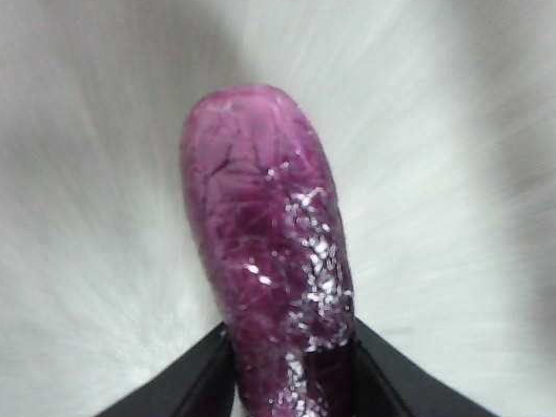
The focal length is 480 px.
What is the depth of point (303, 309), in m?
0.103
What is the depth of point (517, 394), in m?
0.271
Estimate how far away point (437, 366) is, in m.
0.261
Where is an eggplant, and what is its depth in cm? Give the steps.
Position in the image: (259, 186)
Edge pixels: (218, 302), (350, 276)
Apparent span = sqrt((350 - 218)^2 + (302 - 276)^2) = 135 px
Actual span ≈ 3.0 cm
Depth = focal length * actual span / apparent span = 480 * 3.0 / 135 = 10.7 cm
